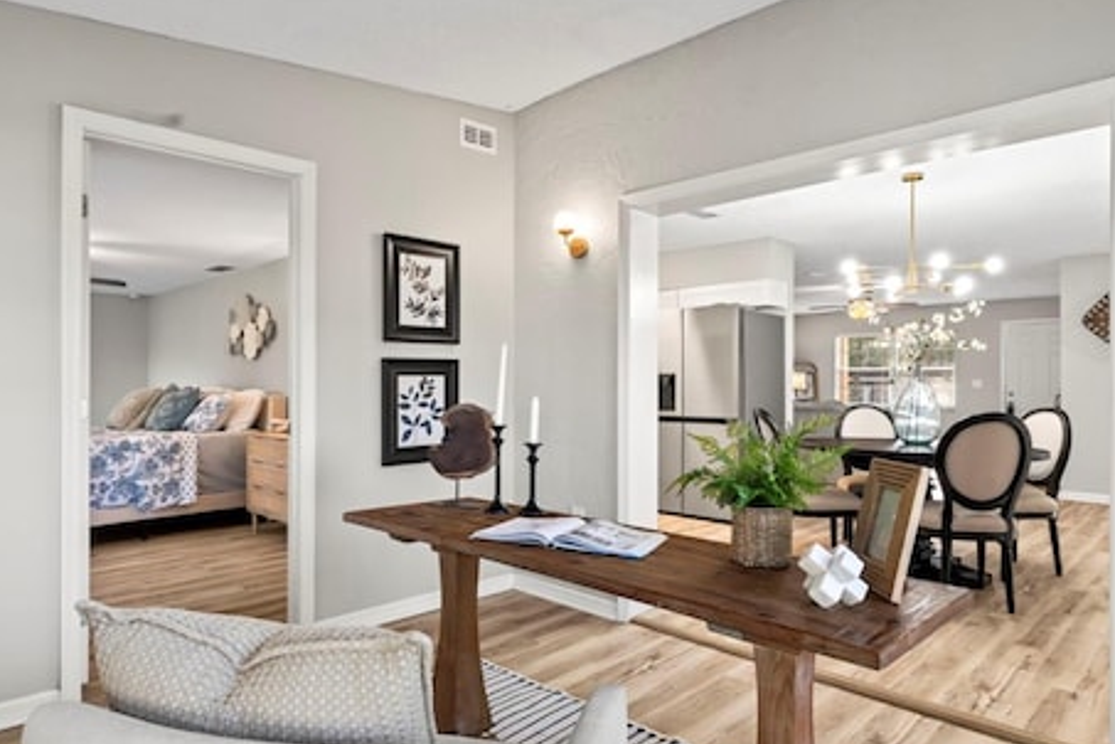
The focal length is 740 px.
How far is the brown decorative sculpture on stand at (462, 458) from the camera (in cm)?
240.0
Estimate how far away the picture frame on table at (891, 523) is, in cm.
151.9
